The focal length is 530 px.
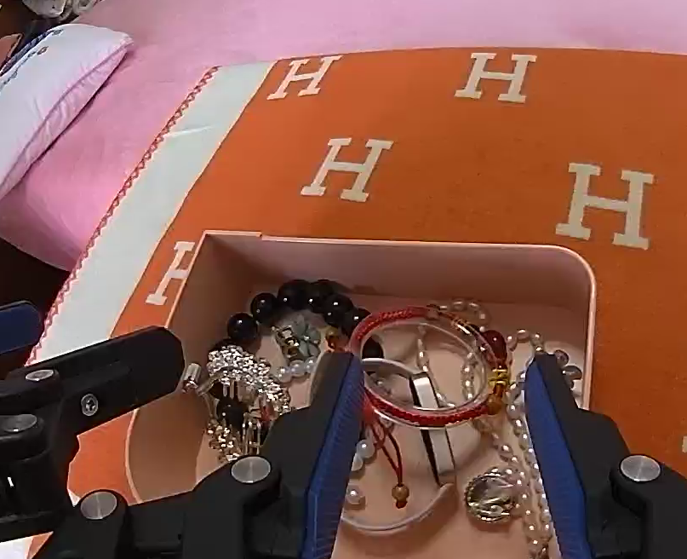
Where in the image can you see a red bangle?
[420,412]

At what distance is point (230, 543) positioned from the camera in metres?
0.068

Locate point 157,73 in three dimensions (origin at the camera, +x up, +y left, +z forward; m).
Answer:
(0.329, 0.320, 0.787)

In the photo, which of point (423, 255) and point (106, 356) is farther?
point (423, 255)

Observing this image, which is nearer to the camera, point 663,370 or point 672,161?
point 663,370

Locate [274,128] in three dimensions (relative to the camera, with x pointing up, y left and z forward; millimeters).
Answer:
(104, 50, 355)

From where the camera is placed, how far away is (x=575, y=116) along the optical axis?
261 millimetres

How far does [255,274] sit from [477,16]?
46.6cm

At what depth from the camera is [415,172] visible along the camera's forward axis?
0.932 ft

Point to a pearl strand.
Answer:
(527,468)

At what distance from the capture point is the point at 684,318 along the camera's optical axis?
18.6 cm

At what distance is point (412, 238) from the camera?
26.2cm

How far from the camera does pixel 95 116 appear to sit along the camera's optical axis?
2.643 feet

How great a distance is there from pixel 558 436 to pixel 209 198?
0.972 feet

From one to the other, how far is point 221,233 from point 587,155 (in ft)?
0.619

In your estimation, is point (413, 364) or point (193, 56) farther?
point (193, 56)

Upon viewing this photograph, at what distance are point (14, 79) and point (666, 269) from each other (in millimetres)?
1042

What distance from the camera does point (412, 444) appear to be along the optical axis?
20.7 cm

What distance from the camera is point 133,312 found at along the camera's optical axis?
12.52 inches
